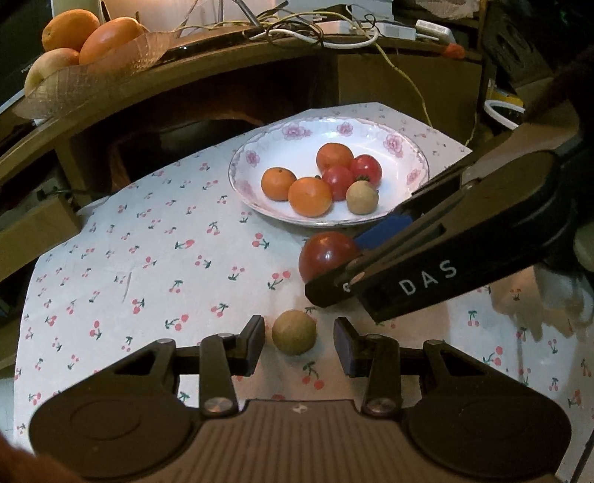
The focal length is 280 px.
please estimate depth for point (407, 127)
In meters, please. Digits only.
0.348
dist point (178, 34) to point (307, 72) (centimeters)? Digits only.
30.9
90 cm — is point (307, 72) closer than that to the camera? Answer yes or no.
yes
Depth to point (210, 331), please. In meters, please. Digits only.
0.171
